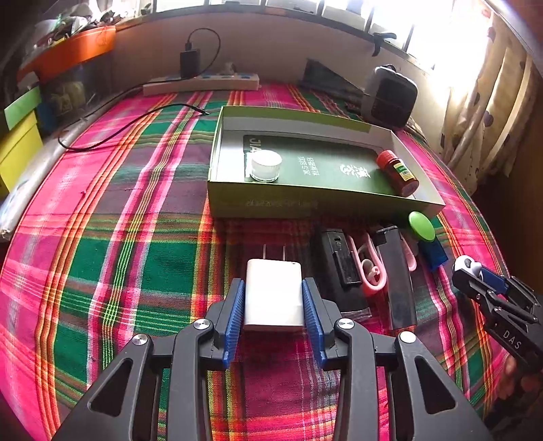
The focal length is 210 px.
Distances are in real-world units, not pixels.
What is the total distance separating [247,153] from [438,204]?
211 mm

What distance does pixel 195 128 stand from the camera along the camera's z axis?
0.234 metres

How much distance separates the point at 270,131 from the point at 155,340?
0.246 meters

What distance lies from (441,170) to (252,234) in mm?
422

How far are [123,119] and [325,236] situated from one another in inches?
14.10

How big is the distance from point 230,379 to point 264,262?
0.236 ft

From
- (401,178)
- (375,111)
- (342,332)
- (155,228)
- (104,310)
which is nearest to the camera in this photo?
(342,332)

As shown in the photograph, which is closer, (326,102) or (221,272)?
(221,272)

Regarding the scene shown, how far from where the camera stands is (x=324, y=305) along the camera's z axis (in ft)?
0.299

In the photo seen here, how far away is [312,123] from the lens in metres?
0.239

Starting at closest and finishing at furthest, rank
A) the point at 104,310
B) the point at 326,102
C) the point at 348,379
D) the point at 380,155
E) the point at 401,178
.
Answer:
1. the point at 348,379
2. the point at 104,310
3. the point at 401,178
4. the point at 380,155
5. the point at 326,102

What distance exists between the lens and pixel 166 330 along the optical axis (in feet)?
0.338

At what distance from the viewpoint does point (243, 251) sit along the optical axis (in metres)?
0.143

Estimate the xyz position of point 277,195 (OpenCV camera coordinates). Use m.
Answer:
(0.004, -0.024, 0.140)

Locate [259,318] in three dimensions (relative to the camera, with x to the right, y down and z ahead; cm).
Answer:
(-0.6, 4.4, 9.8)

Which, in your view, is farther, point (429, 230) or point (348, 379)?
point (429, 230)

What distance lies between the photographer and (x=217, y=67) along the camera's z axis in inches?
15.13

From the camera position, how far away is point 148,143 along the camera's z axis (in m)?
0.207

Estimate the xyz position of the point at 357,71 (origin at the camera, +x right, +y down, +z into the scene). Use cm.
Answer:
(23.2, -43.2, 40.9)

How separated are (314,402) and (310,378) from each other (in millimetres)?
17

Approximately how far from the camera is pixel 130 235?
135 mm

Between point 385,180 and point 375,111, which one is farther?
point 375,111

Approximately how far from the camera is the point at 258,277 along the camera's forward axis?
0.371 feet
